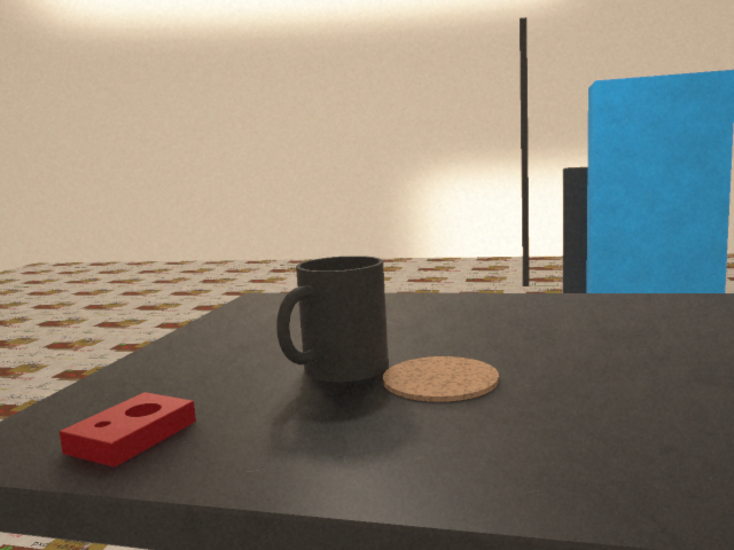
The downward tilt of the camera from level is 11 degrees.
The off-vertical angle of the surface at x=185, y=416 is 0 degrees.
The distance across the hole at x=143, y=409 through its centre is 0.9 in.
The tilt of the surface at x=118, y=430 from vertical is 90 degrees.
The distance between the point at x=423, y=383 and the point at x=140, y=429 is 8.0 in.
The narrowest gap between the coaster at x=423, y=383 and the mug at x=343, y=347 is 0.2 in.
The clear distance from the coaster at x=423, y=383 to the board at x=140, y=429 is 5.6 in.
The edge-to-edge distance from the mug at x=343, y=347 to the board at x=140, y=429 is 3.0 in.
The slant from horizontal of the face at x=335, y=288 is 90 degrees.
